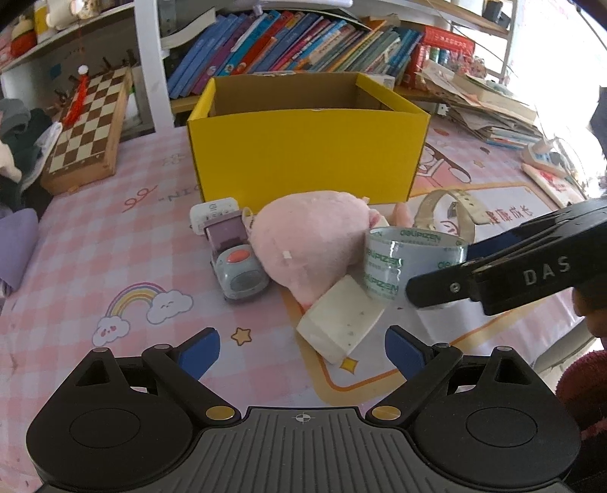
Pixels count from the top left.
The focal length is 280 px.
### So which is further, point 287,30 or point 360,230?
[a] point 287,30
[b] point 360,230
a

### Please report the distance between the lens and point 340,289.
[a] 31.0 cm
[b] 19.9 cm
b

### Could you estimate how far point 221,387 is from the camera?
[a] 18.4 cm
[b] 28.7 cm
a

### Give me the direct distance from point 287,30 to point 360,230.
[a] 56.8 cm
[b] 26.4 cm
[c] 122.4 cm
a

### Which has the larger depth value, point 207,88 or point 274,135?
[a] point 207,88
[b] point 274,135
a

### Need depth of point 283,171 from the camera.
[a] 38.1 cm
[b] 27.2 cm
b

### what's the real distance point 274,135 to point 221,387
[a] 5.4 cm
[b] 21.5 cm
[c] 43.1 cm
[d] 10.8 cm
b

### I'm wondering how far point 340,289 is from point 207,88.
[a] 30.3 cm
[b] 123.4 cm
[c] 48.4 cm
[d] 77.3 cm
a

